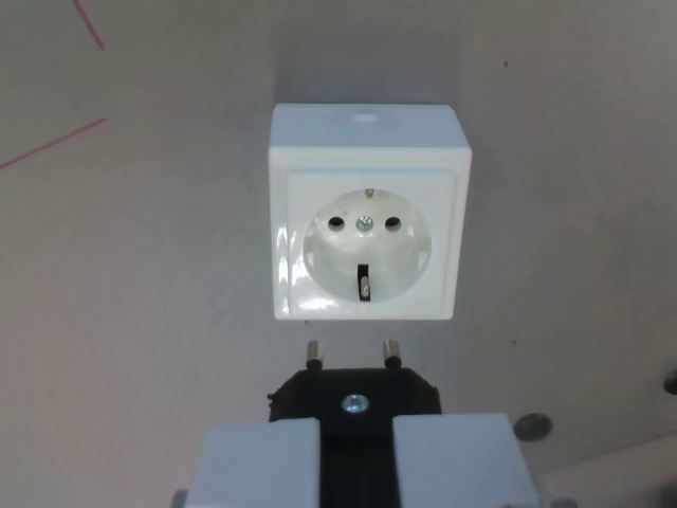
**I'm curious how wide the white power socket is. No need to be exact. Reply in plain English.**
Roughly 2 inches.

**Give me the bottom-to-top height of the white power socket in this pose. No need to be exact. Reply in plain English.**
I'd say 2 inches.

